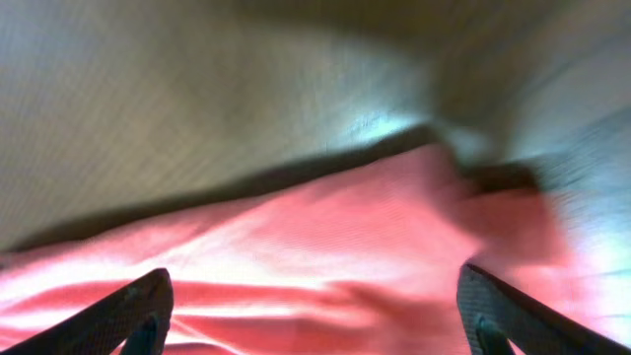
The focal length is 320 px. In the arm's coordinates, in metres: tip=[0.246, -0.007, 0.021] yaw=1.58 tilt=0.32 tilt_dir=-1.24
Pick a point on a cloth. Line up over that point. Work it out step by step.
Cloth: at (314, 266)
Going straight down, the gripper lands at: (338, 228)
Offset right in the image: about -0.010 m
Offset up in the image: about -0.024 m
Image right, in the arm's axes = (cos(yaw), sin(yaw)) = (cos(1.58), sin(1.58)) = (-0.009, 1.000)
Image up, in the arm's axes = (-sin(yaw), cos(yaw)) = (-1.000, -0.009)
Move = offset right * image right + offset up * image up = -0.010 * (-0.009, 1.000) + (-0.024) * (-1.000, -0.009) = (0.024, -0.010) m
Goal = tip + move = (0.246, -0.007) + (0.024, -0.010) = (0.270, -0.017) m
Length of the move = sqrt(0.024^2 + (-0.010)^2) = 0.026 m
Already lined up (within 0.02 m)? 0.026 >= 0.02, so no
